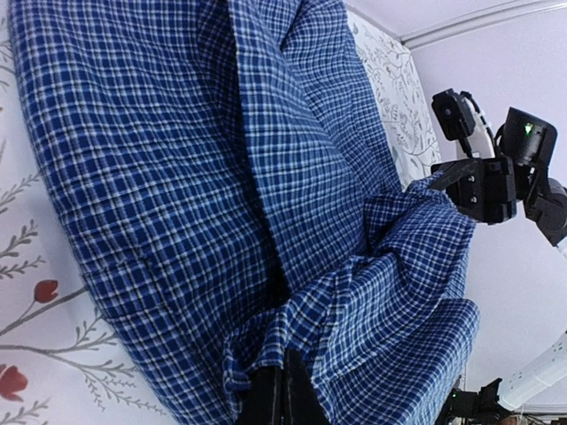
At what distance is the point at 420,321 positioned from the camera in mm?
152

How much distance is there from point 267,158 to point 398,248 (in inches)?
3.62

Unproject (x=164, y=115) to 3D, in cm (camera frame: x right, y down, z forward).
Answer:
(-5.2, -4.2, 12.5)

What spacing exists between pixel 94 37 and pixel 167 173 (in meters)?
0.071

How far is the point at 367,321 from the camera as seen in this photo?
0.141 meters

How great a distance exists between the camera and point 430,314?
0.503ft

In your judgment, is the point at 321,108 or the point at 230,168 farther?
the point at 321,108

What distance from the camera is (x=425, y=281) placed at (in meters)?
0.158

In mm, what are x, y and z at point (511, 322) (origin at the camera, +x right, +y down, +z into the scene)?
(580, 288, 569)

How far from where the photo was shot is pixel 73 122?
90mm

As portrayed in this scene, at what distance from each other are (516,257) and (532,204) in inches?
14.08

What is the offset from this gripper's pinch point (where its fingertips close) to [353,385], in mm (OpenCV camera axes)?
(37, 39, 40)

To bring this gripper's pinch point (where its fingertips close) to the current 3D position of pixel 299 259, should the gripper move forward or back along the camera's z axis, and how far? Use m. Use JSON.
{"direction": "forward", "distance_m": 0.065}

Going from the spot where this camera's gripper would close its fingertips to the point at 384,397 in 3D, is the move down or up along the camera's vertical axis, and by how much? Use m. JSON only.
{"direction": "down", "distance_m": 0.040}

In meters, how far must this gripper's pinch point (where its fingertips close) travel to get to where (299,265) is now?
0.069

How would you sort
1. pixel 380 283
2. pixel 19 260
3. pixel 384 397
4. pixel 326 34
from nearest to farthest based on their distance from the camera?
pixel 19 260 → pixel 384 397 → pixel 380 283 → pixel 326 34

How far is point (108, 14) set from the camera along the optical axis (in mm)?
104

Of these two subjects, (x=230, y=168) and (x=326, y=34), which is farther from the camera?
(x=326, y=34)

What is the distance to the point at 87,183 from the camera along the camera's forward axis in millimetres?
92

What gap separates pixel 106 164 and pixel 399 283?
0.157 m

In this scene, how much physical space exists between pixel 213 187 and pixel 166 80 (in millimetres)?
57

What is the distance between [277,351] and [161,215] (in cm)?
6.5

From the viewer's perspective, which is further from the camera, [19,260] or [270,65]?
[270,65]

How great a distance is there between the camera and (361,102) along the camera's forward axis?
25.9 cm

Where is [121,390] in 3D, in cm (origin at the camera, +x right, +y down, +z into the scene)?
(-6.9, 7.9, 10.2)

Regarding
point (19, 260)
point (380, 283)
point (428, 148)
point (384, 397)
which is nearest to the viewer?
point (19, 260)

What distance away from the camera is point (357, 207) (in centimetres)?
21.3
